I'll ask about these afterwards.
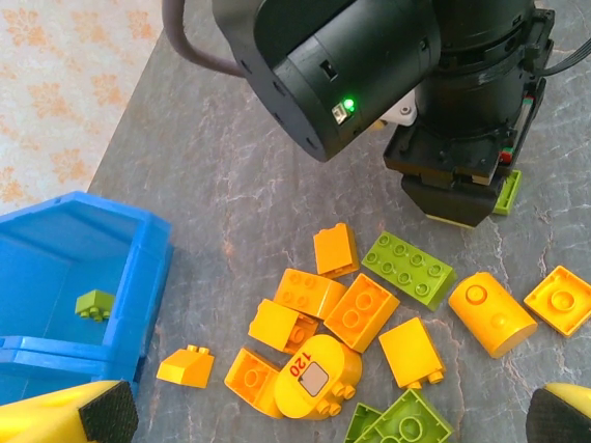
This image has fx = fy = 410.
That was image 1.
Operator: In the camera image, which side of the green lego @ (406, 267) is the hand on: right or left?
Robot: left
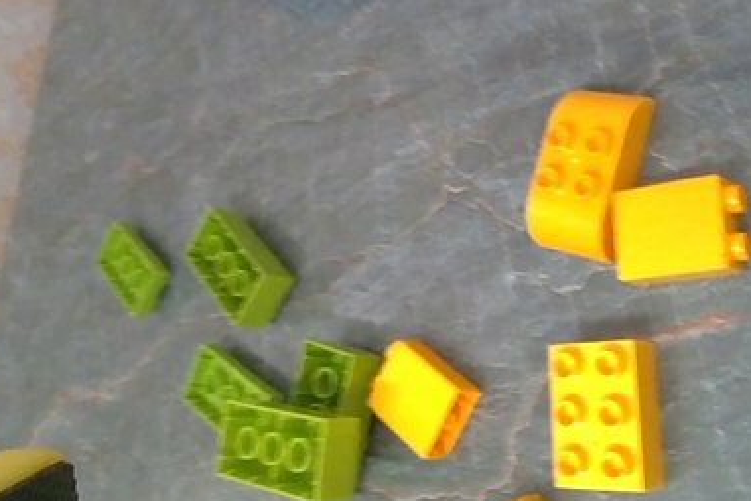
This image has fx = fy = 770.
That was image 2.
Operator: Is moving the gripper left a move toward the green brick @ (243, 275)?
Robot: yes
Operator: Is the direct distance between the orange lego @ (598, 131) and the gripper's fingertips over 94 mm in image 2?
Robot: yes
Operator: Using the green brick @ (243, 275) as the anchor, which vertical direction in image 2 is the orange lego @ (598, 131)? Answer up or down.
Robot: up
